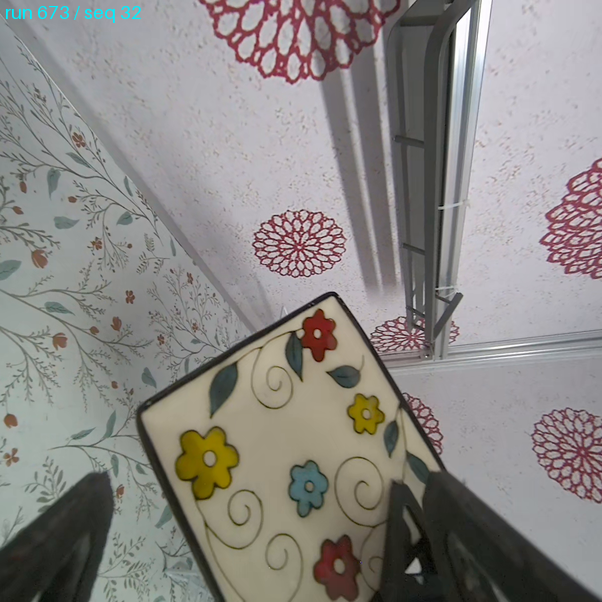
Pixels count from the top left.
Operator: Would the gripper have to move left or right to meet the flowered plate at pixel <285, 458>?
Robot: right
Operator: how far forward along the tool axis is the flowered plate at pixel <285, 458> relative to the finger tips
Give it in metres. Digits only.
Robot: 0.130
